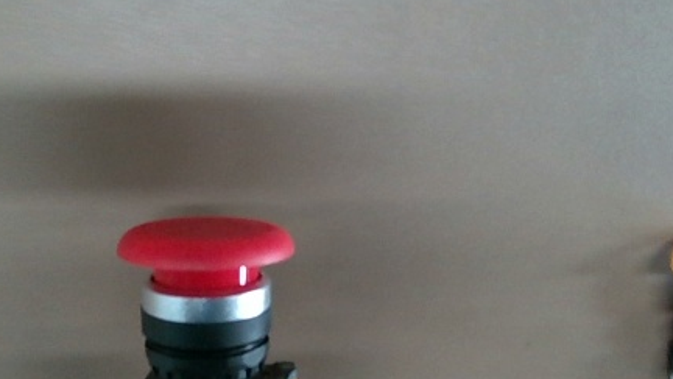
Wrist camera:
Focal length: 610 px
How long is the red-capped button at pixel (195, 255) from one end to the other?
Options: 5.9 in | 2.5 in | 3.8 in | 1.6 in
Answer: 1.6 in
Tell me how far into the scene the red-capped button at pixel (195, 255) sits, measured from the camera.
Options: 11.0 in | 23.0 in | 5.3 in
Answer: 5.3 in
